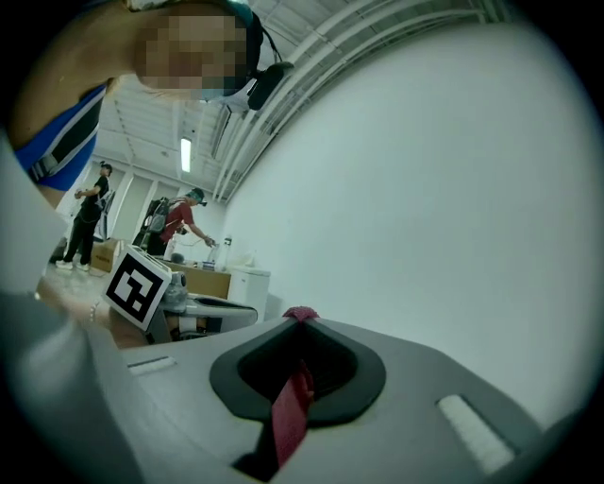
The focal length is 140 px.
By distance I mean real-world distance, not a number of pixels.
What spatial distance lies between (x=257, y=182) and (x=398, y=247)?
193.9 cm

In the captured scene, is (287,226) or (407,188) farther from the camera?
(287,226)

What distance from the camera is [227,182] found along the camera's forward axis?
3016mm

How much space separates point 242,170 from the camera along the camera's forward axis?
2.684 m

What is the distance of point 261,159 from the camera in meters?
2.114

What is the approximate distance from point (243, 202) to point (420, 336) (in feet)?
7.951

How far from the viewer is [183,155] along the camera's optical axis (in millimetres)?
2090

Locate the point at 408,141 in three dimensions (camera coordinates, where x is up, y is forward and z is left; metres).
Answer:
(0.402, 0.408, -0.414)

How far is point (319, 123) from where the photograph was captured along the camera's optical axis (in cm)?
98.5

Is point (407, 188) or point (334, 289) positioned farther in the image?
point (334, 289)

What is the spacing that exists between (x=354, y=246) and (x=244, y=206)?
1.902m

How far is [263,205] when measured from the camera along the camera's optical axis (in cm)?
136.7

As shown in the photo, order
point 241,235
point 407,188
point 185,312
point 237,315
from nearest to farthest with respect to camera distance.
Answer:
point 185,312 → point 237,315 → point 407,188 → point 241,235

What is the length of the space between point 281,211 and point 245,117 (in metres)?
1.616

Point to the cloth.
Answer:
(294, 408)

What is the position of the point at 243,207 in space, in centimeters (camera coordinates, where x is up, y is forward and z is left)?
(54.9, 202.7, 88.5)

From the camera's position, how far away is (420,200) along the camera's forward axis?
1.166 ft

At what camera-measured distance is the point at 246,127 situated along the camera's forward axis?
63.52 inches
